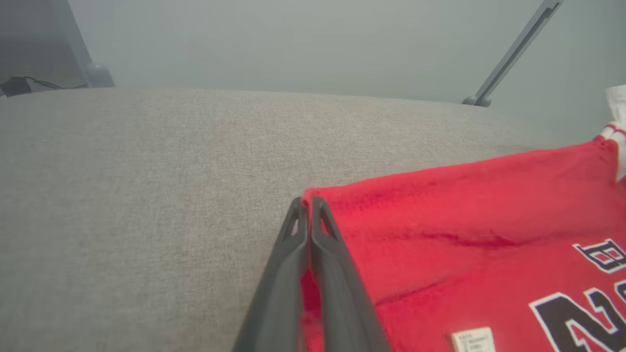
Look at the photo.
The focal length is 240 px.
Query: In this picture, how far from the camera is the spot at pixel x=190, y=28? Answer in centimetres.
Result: 43.3 cm.
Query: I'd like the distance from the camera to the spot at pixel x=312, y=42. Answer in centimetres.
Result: 49.7 cm.
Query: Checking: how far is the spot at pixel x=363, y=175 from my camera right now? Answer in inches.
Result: 7.9 in.
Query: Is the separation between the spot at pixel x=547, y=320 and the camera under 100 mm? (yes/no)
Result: No.
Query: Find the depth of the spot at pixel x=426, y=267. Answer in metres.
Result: 0.145 m.
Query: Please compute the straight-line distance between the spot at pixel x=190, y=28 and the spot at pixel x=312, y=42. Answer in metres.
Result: 0.234 m.
